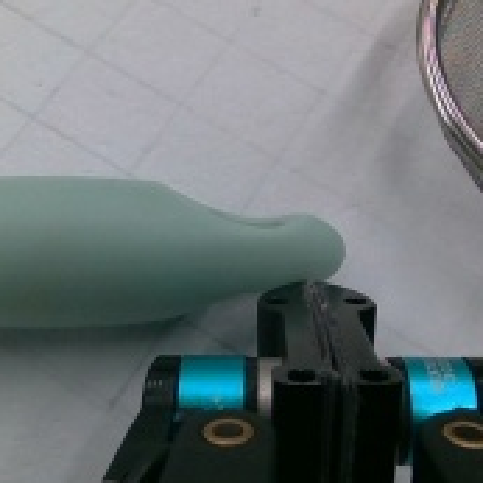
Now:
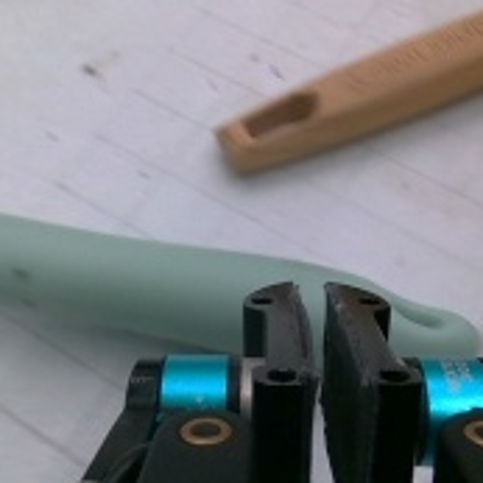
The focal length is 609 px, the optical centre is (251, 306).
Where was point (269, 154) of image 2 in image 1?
out of view
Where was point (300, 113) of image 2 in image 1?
out of view
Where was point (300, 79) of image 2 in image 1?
out of view
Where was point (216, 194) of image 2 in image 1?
out of view
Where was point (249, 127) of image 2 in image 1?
out of view
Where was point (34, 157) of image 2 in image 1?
out of view
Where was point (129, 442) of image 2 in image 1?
on the gripper
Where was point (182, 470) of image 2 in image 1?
on the gripper
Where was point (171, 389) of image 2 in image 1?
on the gripper
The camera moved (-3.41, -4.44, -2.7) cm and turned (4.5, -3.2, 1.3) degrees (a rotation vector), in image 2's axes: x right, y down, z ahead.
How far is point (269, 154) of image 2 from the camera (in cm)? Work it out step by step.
Same point in image 1: out of view, so can't triangulate
Depth ~ 16.9 cm
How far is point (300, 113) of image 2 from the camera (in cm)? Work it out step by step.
Same point in image 1: out of view, so can't triangulate
Depth ~ 17.1 cm
